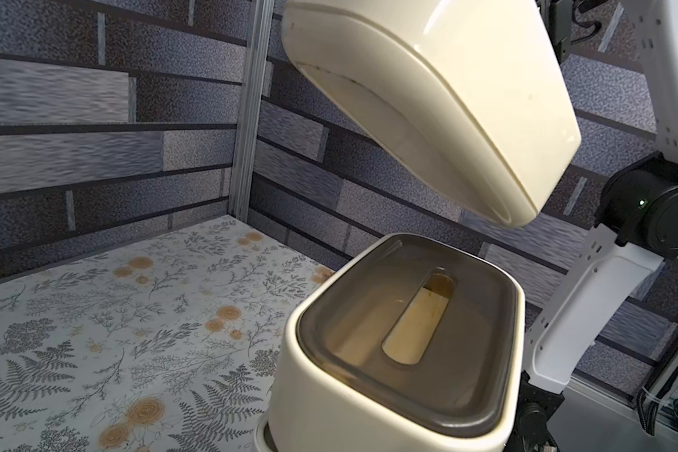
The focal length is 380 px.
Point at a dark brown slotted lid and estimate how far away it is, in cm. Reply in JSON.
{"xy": [447, 390], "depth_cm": 17.5}
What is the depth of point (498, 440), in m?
0.16
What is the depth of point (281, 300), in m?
0.74
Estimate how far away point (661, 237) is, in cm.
34.7
